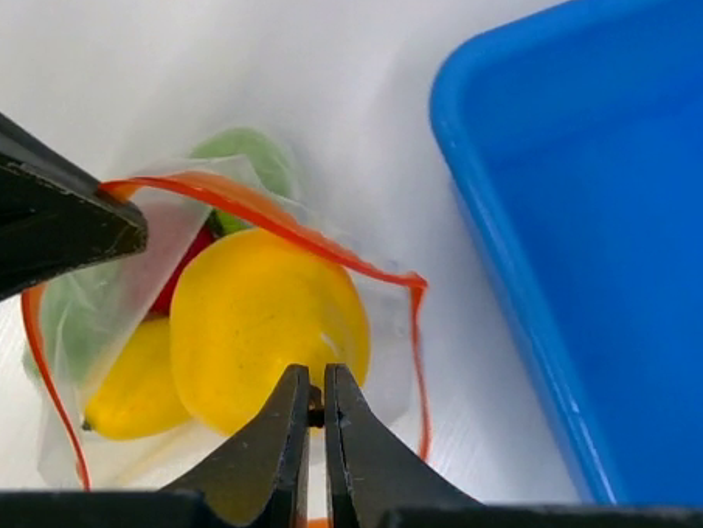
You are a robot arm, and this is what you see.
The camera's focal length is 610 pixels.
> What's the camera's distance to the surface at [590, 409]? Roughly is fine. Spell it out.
Twelve inches
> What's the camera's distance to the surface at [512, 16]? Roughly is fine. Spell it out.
Eighteen inches
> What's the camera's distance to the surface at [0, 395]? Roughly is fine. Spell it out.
Sixteen inches
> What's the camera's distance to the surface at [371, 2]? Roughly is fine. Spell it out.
Eighteen inches
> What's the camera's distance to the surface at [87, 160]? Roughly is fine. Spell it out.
Seventeen inches
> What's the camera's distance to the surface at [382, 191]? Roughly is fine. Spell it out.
Seventeen inches
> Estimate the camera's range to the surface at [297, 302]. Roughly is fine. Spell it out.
Seven inches
